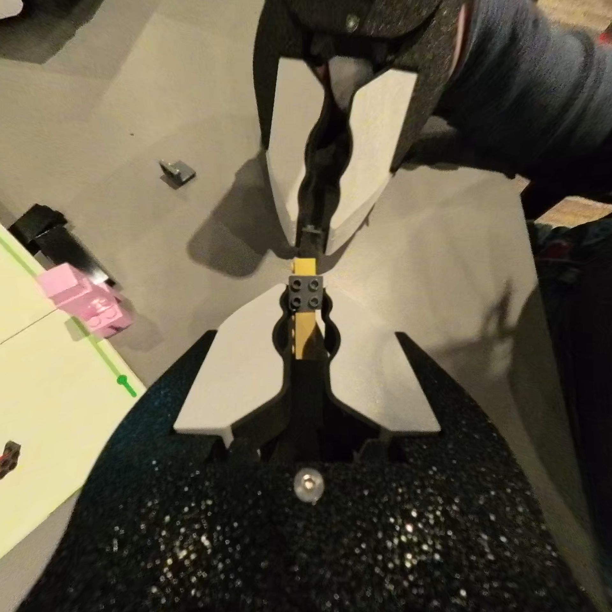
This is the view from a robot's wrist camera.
<question>Pick the nearer of the long yellow brick seen at 304,334 and the dark sleeve seen at 529,83.</question>
<answer>the long yellow brick</answer>
<question>For the pink brick build seen at 89,301 and the spot at pixel 105,1, whose distance to the camera is larger?</question>
<answer>the spot at pixel 105,1</answer>
<question>distance from camera to the pale green instruction booklet seen at 40,381, in inches? Round it. Write numbers in words.</question>
<answer>five inches</answer>
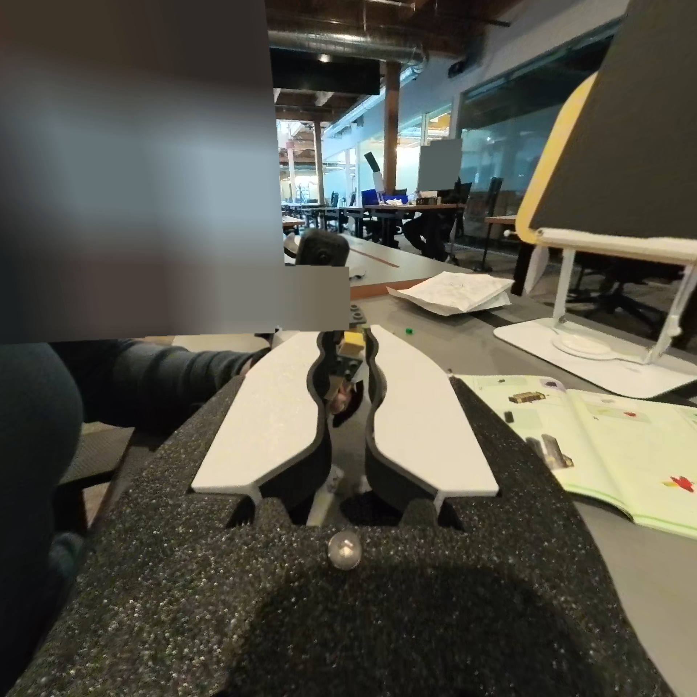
<question>Pick the nearer of the open instruction booklet seen at 603,433 and the spot at pixel 676,585.</question>
<answer>the spot at pixel 676,585</answer>
<question>For the grey table seen at 471,339 and the crumpled paper bag seen at 452,290, whose distance to the camera is larger?</question>
<answer>the crumpled paper bag</answer>
<question>distance from camera to the spot at pixel 643,469, in inches? Round it. Write numbers in words.</question>
<answer>ten inches</answer>
